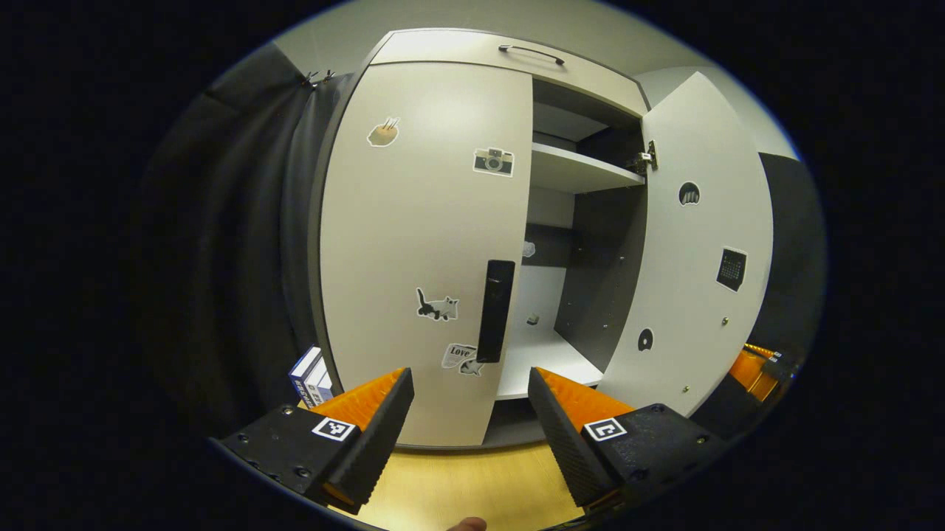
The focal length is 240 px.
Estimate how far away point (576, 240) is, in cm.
56.6
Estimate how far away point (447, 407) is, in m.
0.331
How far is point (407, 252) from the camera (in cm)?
26.2
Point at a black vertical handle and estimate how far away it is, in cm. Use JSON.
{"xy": [500, 271], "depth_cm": 24.6}
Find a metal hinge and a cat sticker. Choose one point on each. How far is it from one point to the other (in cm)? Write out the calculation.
Metal hinge: at (644, 157), depth ≈ 28.5 cm
Cat sticker: at (438, 310), depth ≈ 28.3 cm
Difference in the image plane ≈ 44.3 cm
Depth difference = 28.5 − 28.3 = 0.2 cm
Distance = √(difference in the image plane² + depth difference²) = √(44.3² + 0.2²) = 44.3 cm
